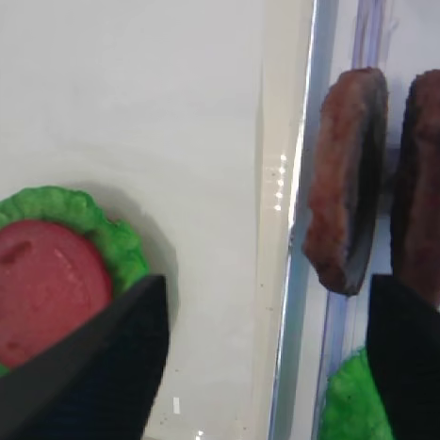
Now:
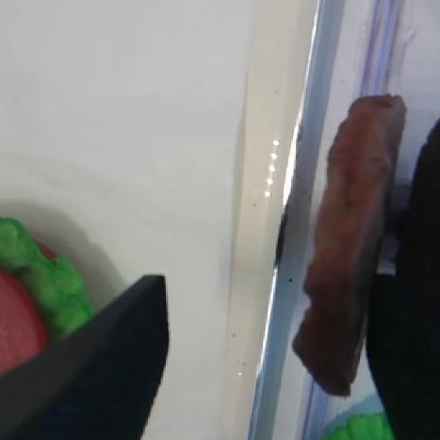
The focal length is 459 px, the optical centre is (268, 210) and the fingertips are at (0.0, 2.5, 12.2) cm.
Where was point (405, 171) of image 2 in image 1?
[395, 137]
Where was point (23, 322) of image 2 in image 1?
[93, 274]
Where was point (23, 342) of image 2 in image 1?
[93, 290]
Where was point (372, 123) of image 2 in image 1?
[352, 83]
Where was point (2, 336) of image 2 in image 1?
[77, 286]
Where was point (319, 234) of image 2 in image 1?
[317, 163]
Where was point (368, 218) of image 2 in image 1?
[349, 145]
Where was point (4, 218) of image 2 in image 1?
[75, 191]
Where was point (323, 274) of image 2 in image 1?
[319, 190]
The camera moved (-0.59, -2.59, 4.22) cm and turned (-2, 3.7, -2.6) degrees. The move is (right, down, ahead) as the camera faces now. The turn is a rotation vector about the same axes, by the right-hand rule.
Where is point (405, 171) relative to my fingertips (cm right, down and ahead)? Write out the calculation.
Same point in image 1: (395, 137)
Lens distortion: small
With the camera's turn undone = (395, 137) rotated by (2, -3.7, 2.6) degrees = (368, 127)
Shift in y = 127 − 171 = -44 px
Pixels from centre = 127 − 210 = -83 px
Depth = (focal length × move down − pixels from centre × move ahead) ÷ shift = (459 × (-2.59) − (-83) × 4.22) ÷ (-44) = (-1188.81 − (-350.26)) ÷ (-44) = -838.55 ÷ (-44) = 19.1 cm
Right of the camera = (x − centre x) × depth ÷ focal length = (405 − 268) × 19.1 ÷ 459 = 5.7 cm
Down from the camera = (y − centre y) × depth ÷ focal length = (171 − 210) × 19.1 ÷ 459 = -1.6 cm
Offset = (right, down, depth) − fingertips = (5.7, -1.6, 19.1) − (0.0, 2.5, 12.2) = (5.7, -4.1, 6.9) cm
Between the fingers? no
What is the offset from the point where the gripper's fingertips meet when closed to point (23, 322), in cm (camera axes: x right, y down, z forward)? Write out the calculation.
Same point in image 1: (93, 274)
Lens distortion: small
With the camera's turn undone = (93, 274) rotated by (2, -3.7, 2.6) degrees = (56, 250)
Shift in y = 250 − 322 = -72 px
Pixels from centre = 250 − 210 = 40 px
Depth = (focal length × move down − pixels from centre × move ahead) ÷ shift = (459 × (-2.59) − 40 × 4.22) ÷ (-72) = (-1188.81 − 168.8) ÷ (-72) = -1357.61 ÷ (-72) = 18.9 cm
Right of the camera = (x − centre x) × depth ÷ focal length = (23 − 268) × 18.9 ÷ 459 = -10.1 cm
Down from the camera = (y − centre y) × depth ÷ focal length = (322 − 210) × 18.9 ÷ 459 = 4.6 cm
Offset = (right, down, depth) − fingertips = (-10.1, 4.6, 18.9) − (0.0, 2.5, 12.2) = (-10.1, 2.1, 6.7) cm
Between the fingers? no
